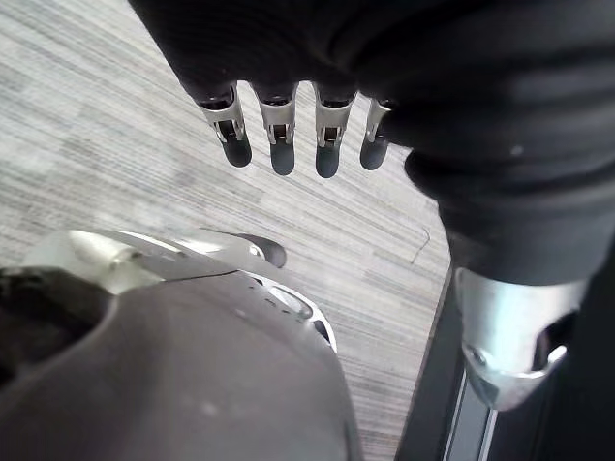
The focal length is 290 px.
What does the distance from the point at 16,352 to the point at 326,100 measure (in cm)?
13.8

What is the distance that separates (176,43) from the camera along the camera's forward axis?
8.2 cm

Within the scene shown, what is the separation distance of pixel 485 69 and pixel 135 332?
0.124 metres

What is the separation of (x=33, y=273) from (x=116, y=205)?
1.571ft

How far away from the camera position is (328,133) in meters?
0.164

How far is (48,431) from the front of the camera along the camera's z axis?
0.222 feet

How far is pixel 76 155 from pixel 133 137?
0.297ft

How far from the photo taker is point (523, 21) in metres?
0.042

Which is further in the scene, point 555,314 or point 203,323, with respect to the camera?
point 203,323

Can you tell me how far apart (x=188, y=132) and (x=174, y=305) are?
520mm

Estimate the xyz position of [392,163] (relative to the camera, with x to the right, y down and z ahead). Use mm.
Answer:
(219, -172, 756)

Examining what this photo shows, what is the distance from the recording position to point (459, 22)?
0.045m

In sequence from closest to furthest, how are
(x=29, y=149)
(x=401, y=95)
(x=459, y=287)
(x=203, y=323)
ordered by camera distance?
(x=401, y=95)
(x=459, y=287)
(x=203, y=323)
(x=29, y=149)

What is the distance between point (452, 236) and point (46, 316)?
12.5cm

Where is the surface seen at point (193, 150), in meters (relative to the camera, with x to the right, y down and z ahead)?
(-0.217, -0.151, 0.574)

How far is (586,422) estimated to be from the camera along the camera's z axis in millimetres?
657

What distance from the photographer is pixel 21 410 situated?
0.068 m

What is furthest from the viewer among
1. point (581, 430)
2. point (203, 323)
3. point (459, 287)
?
point (581, 430)

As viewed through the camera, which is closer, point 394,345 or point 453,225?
point 453,225

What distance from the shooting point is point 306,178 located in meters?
0.665

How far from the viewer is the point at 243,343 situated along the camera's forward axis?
137 millimetres

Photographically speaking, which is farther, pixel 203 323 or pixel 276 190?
pixel 276 190

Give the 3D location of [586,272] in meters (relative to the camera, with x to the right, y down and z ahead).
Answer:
(0.068, 0.010, 0.069)
